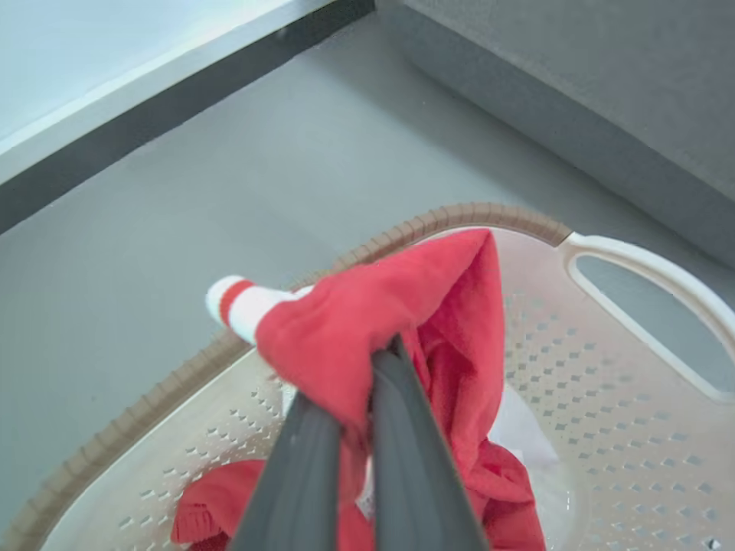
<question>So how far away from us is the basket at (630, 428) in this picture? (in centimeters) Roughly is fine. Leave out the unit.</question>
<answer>18</answer>
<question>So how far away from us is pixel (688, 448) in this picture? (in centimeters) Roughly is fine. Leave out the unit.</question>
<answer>16</answer>
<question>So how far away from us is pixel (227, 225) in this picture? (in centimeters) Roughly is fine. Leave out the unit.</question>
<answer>32</answer>
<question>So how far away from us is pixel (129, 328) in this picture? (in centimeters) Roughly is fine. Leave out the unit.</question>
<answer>27</answer>
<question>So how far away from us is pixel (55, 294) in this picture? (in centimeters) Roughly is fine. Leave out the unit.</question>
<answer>27</answer>
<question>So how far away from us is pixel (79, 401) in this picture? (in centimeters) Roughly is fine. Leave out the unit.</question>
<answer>23</answer>
